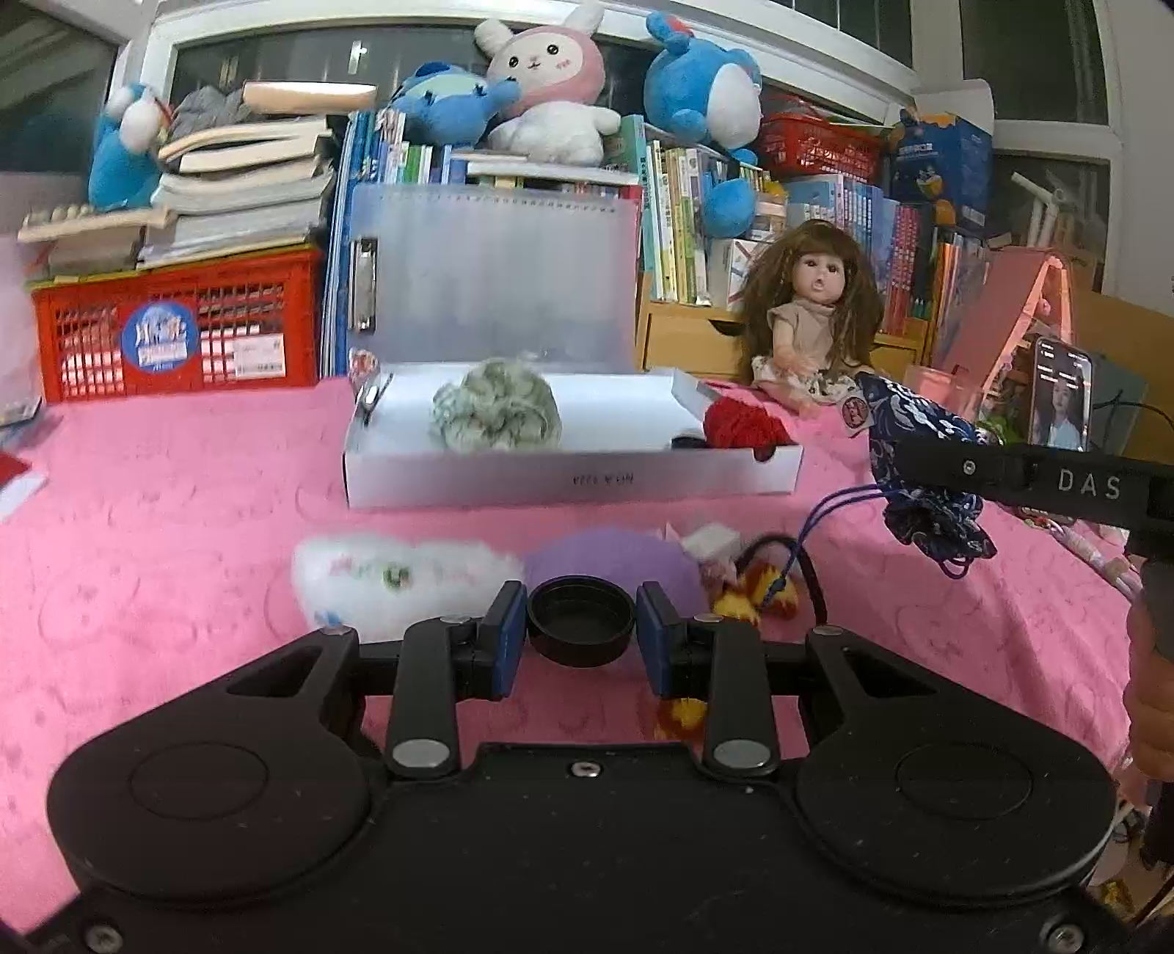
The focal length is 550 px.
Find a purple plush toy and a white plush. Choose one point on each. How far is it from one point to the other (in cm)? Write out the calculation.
Purple plush toy: pixel (625, 558), depth ≈ 21.6 cm
White plush: pixel (564, 133), depth ≈ 58.5 cm
Difference across the image ≈ 44.1 cm
Depth difference = 58.5 - 21.6 = 36.9 cm
Distance = √(difference across the image² + depth difference²) = √(44.1² + 36.9²) = 57.5 cm
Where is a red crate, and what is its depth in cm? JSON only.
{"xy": [169, 329], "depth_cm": 45.6}
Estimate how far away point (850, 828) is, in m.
0.043
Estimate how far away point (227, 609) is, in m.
0.200
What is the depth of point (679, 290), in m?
0.709
